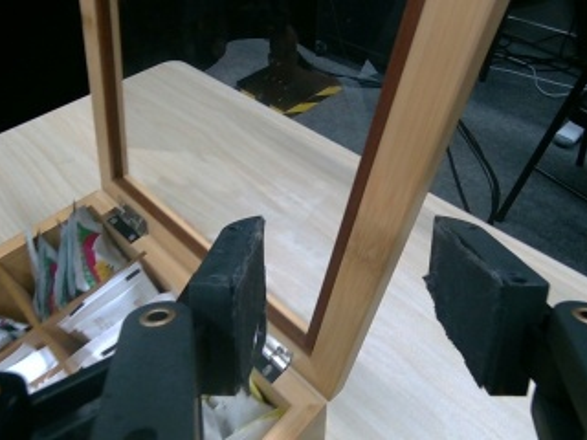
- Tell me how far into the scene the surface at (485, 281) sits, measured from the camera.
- 0.073 m.
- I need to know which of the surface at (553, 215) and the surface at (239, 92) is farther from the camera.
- The surface at (553, 215).
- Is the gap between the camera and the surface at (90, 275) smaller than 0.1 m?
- No.
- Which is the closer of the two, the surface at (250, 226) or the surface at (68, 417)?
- The surface at (68, 417).
